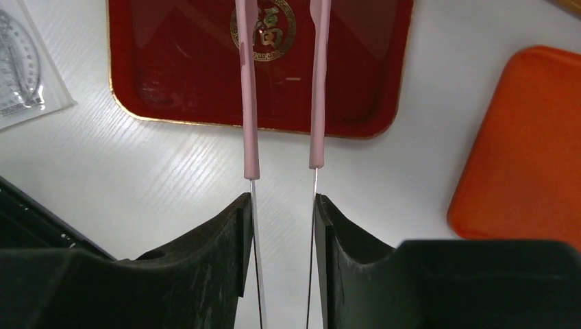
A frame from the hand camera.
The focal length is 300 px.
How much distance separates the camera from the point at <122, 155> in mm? 275 mm.
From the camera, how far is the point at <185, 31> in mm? 250 mm.
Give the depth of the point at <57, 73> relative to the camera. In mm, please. 256 mm.
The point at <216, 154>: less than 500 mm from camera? Yes.
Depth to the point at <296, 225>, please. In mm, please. 295 mm.
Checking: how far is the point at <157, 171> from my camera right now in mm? 279 mm.
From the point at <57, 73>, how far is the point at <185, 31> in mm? 119 mm.
